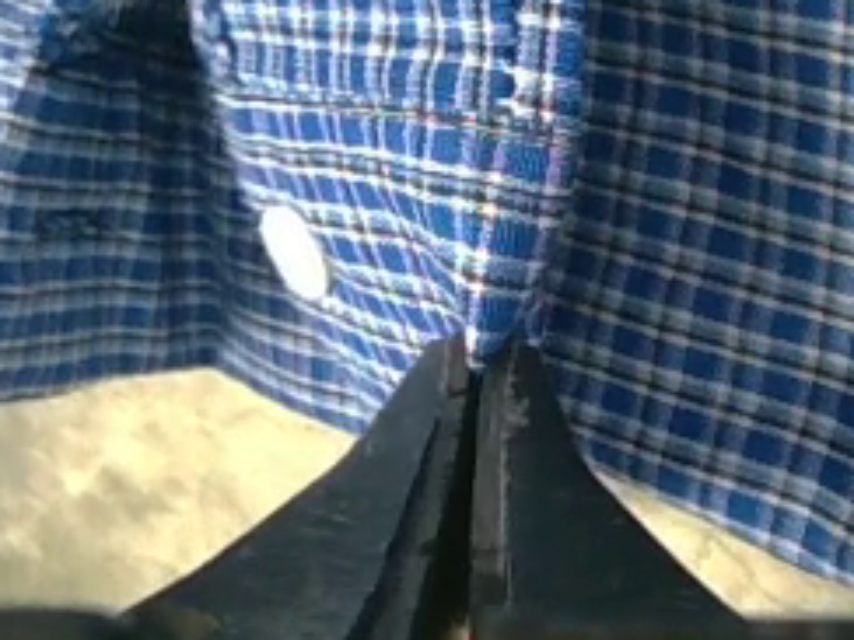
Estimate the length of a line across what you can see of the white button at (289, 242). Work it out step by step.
Actual size ≈ 1.4 cm
Edges: (272, 207), (319, 301)
Size in the image = √((319 − 272)² + (301 − 207)²) = 105 px
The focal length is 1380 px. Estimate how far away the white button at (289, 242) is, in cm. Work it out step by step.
Depth = focal length × actual size / size in the image = 1380 × 1.4 / 105 = 18.4 cm
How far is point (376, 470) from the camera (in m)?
0.10
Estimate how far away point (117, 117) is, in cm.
19.7
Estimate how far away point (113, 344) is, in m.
0.20
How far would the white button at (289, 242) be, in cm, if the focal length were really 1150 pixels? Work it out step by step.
Depth = focal length × actual size / size in the image = 1150 × 1.4 / 105 = 15.3 cm
